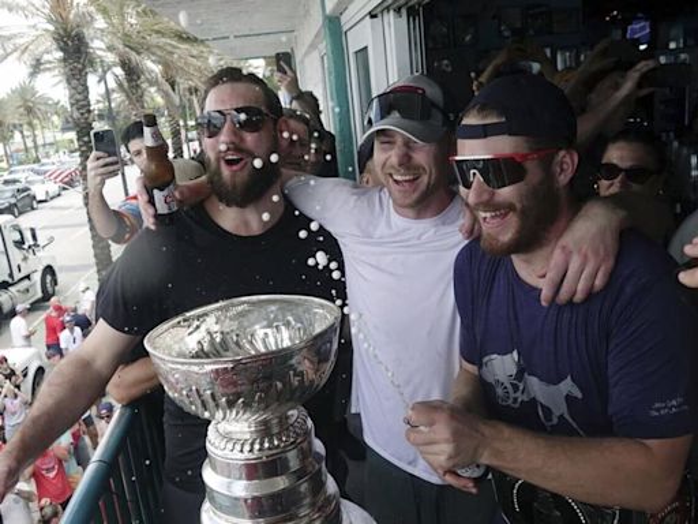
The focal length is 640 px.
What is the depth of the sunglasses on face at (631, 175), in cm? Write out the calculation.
Edge pixels: (598, 167), (657, 174)
Actual size: about 21.7 cm
Size in the image = sqrt((657 - 598)^2 + (174 - 167)^2) = 59 px
Distance = focal length * actual size / size in the image = 640 * 21.7 / 59 = 235.4 cm
